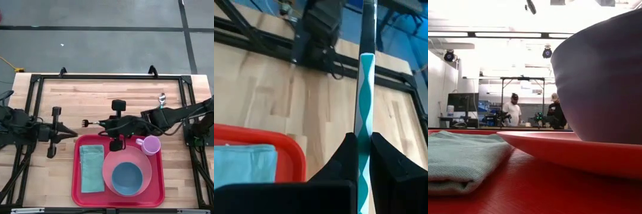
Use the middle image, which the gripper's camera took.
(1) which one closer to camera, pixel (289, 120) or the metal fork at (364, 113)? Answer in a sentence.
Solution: The metal fork at (364, 113) is in front.
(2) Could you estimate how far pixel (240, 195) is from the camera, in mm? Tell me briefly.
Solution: 36 mm.
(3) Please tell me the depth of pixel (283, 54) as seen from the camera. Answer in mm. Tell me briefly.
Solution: Looks like 536 mm.
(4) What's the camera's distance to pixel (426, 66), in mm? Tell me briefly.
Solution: Roughly 2599 mm from the viewpoint.
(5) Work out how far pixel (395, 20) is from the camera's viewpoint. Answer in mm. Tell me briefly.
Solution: Depth: 3000 mm.
